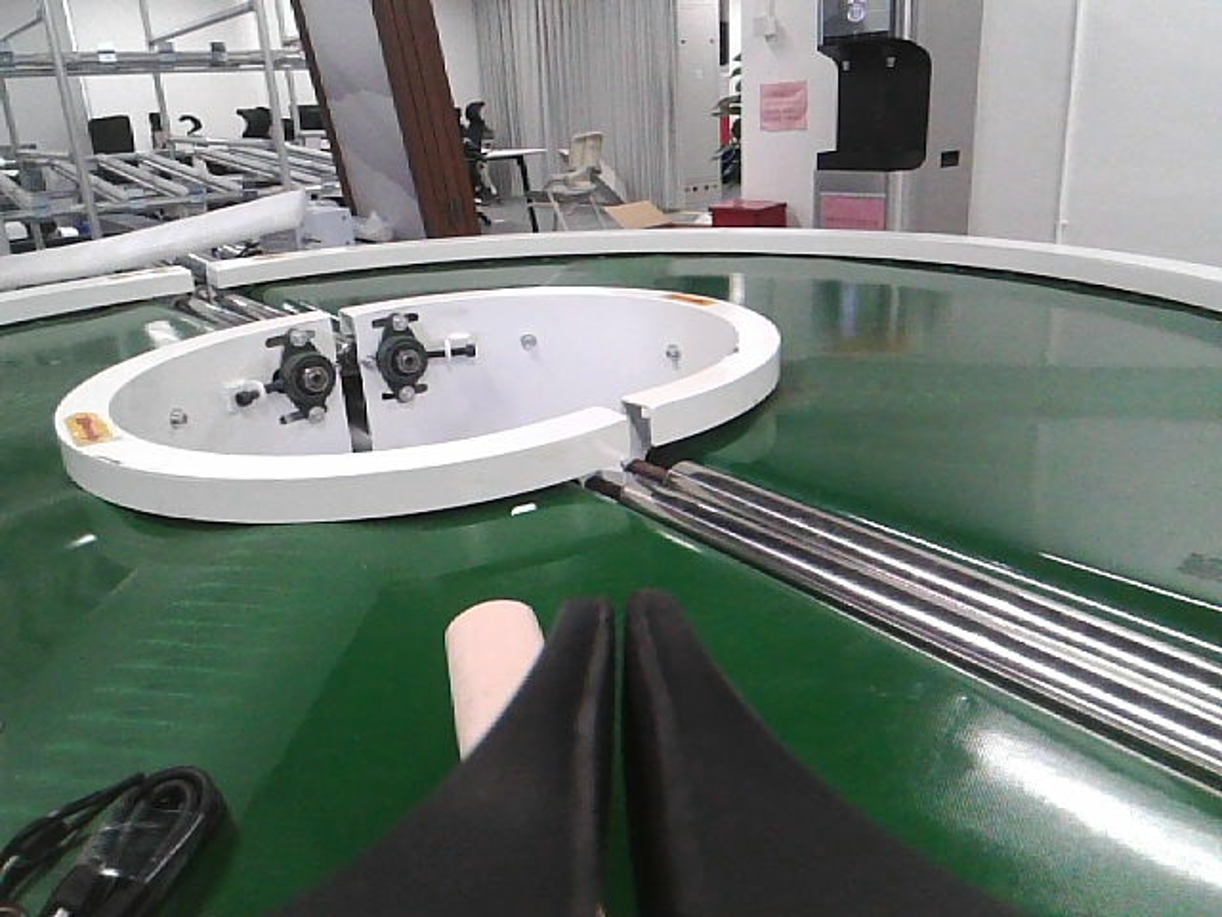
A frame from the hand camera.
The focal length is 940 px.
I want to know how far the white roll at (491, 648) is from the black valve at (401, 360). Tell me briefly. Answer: Straight line: 79.3 cm.
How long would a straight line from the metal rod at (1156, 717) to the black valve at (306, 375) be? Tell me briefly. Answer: About 87.3 cm apart.
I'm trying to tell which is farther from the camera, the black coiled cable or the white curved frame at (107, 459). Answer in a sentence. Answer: The white curved frame is the farther one.
